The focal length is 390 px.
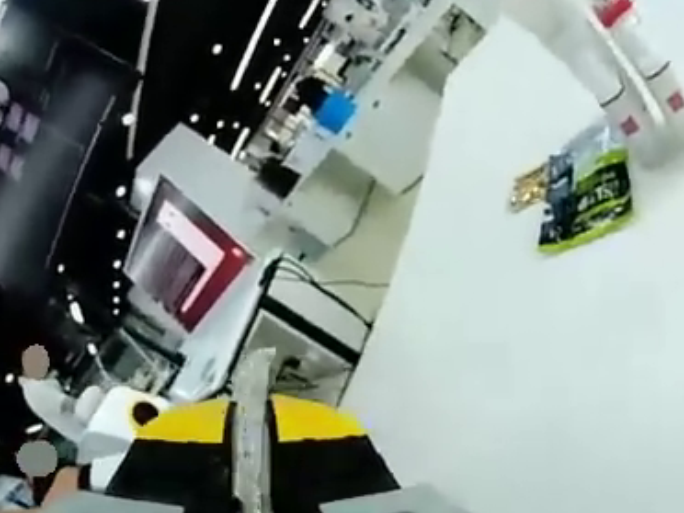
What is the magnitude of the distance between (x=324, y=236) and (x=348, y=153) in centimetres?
114.8

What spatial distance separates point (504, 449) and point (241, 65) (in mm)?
5561

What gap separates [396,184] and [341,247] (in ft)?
3.412

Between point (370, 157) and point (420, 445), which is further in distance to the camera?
point (370, 157)

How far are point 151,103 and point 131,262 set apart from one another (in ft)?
13.258

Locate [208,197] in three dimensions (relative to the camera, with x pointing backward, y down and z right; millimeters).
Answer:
(-4554, -727, -1628)

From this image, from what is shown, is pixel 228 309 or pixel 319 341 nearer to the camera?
pixel 228 309

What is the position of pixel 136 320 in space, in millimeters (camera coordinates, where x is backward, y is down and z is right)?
(-4225, 827, -2451)

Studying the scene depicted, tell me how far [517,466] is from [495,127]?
54.4 cm

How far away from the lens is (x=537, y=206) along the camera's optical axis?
0.411 meters

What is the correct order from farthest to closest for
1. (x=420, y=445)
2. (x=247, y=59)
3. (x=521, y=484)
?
(x=247, y=59), (x=420, y=445), (x=521, y=484)

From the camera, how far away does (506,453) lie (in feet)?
0.850

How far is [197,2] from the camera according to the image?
3232mm

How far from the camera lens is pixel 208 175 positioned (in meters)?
4.593

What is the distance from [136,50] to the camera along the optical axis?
280.2 cm

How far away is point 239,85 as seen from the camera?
16.155ft

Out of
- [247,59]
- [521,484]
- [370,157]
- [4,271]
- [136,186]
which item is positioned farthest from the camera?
[247,59]

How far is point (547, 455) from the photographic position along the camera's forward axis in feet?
0.744

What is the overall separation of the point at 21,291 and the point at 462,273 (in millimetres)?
879

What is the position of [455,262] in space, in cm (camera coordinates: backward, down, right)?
(-51.1, 0.9, 15.4)

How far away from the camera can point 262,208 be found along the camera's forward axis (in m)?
4.517

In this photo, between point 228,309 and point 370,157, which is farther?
point 370,157

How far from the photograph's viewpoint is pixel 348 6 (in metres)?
4.840
